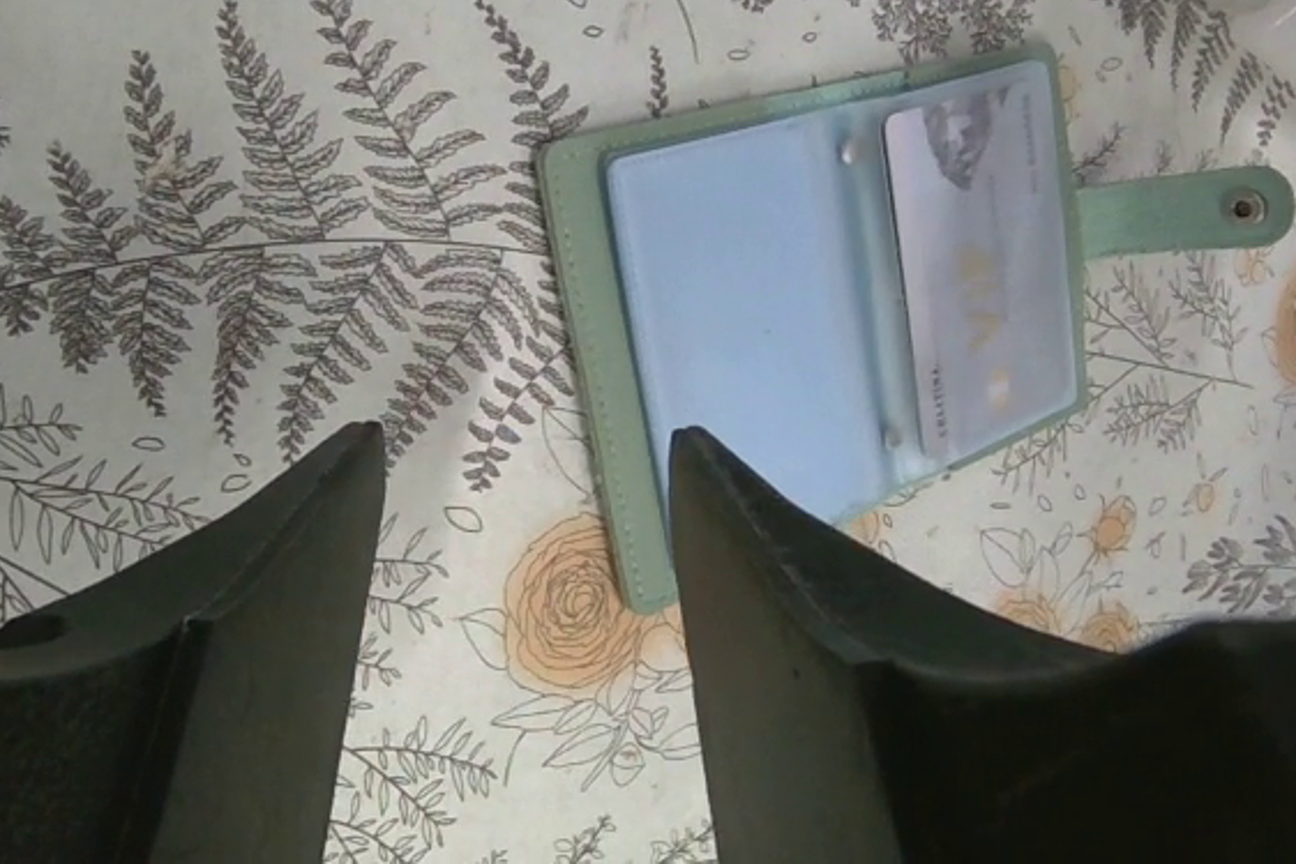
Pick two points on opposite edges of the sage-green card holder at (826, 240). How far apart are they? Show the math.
True size: about 9.8 cm
Edges: (888, 73), (968, 459)
Size in pixels = sqrt((968 - 888)^2 + (459 - 73)^2) = 394 px
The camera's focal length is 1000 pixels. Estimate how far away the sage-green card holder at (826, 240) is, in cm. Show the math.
Distance from the camera = focal length * true size / size in pixels = 1000 * 9.8 / 394 = 24.9 cm
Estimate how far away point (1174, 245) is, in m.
0.27
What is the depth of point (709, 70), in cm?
21.8
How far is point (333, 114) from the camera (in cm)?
18.1
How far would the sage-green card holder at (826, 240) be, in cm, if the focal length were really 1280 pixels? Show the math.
Distance from the camera = focal length * true size / size in pixels = 1280 * 9.8 / 394 = 31.8 cm
